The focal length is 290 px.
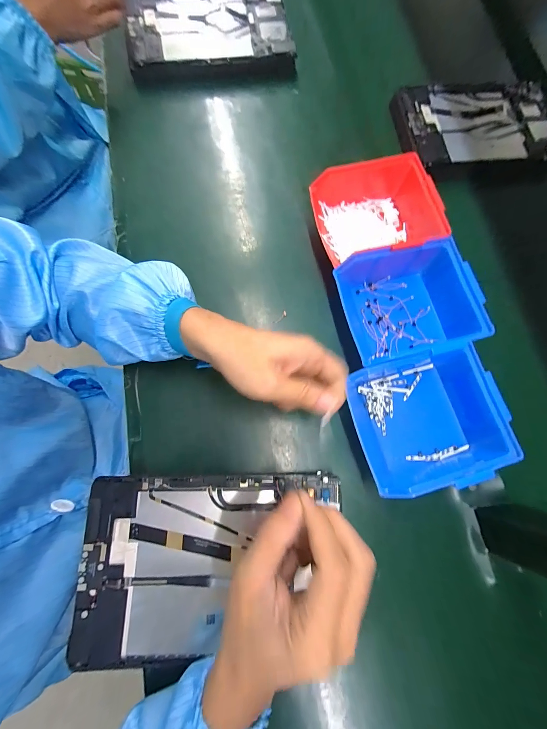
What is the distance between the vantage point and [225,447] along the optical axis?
0.361 meters

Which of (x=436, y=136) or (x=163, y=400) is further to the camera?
(x=436, y=136)

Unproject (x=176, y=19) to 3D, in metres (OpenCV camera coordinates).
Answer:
(-0.146, -0.519, 0.442)

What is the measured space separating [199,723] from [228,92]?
69.7cm

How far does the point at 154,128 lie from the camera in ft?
1.422

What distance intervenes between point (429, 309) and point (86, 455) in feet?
1.485

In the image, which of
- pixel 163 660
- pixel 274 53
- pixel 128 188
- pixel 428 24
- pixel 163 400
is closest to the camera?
pixel 163 660

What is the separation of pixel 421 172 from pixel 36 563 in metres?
0.559

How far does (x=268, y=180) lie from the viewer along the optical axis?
41.3cm

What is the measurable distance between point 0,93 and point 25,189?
162 millimetres

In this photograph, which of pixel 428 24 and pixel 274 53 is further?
pixel 428 24

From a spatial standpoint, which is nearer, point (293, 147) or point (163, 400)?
point (163, 400)

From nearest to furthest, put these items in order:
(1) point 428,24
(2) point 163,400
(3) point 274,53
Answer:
(2) point 163,400, (3) point 274,53, (1) point 428,24

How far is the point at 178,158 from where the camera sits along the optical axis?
421 millimetres

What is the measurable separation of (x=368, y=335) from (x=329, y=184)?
19.2cm

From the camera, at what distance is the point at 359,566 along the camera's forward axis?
0.573 ft

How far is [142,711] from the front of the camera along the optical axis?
0.231 metres

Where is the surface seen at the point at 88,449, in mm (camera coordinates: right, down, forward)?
(-219, 101, 347)

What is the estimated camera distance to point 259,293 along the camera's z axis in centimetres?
41.7

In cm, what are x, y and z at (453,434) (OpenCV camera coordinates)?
(20.8, 8.0, 33.8)

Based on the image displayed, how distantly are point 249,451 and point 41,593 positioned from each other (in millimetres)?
217

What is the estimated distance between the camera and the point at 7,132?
38.0cm

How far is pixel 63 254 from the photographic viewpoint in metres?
0.309
